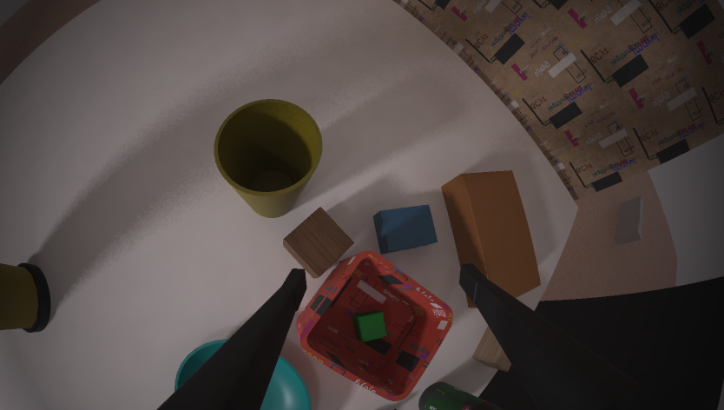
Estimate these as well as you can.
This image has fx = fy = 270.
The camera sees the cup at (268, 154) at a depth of 26.2cm.
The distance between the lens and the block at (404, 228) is 29.3cm.
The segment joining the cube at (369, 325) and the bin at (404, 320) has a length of 5.6cm.
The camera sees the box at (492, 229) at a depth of 29.9cm.
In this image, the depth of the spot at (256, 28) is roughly 34.9cm.
